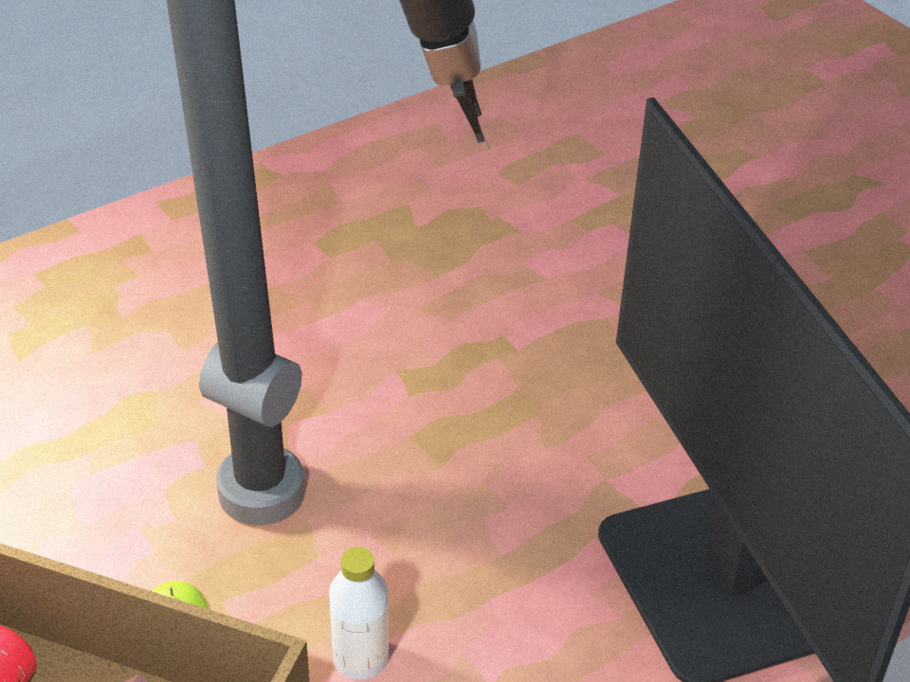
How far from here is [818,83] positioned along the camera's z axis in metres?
2.22

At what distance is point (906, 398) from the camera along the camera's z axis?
174.1 cm

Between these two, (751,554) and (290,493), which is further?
(290,493)

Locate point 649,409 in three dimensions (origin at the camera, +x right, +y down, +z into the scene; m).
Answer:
(0.219, 0.077, 1.718)

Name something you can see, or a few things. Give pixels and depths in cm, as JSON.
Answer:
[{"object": "monitor", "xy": [755, 444], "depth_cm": 136.0}]

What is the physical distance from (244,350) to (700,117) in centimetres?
95.6

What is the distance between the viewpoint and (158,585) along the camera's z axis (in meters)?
1.46

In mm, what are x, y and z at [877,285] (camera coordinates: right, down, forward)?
(522, -69, 1887)

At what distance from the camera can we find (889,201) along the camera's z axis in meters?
2.02

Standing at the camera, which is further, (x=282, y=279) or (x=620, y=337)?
(x=282, y=279)

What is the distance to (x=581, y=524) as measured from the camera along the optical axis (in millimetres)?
1591

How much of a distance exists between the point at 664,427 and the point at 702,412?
0.802ft

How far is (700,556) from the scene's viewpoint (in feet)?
5.08

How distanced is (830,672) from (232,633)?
20.51 inches

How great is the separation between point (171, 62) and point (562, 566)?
2.57 metres

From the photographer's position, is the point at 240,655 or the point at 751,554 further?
the point at 751,554

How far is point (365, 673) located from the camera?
143.7 centimetres

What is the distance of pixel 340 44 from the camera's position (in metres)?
3.88
